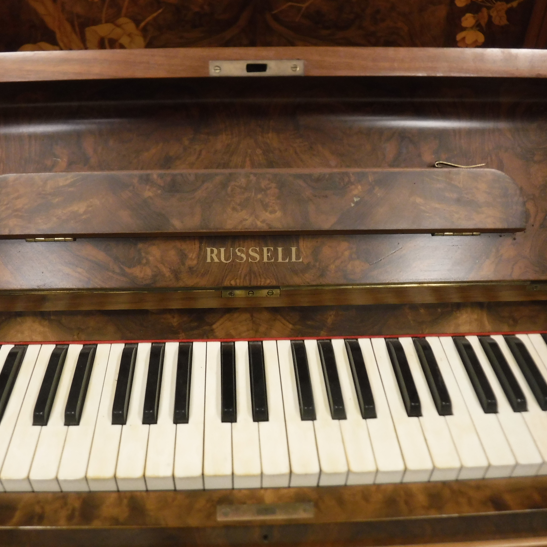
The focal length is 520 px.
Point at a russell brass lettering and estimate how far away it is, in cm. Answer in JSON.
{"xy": [253, 254], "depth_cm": 50.5}
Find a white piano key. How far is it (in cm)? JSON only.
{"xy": [54, 431], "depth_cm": 46.2}
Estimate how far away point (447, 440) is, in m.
0.46
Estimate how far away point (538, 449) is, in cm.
45.1
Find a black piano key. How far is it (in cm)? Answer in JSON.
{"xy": [153, 384], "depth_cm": 48.9}
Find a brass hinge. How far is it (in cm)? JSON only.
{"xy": [249, 292], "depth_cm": 51.3}
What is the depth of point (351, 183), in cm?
49.4
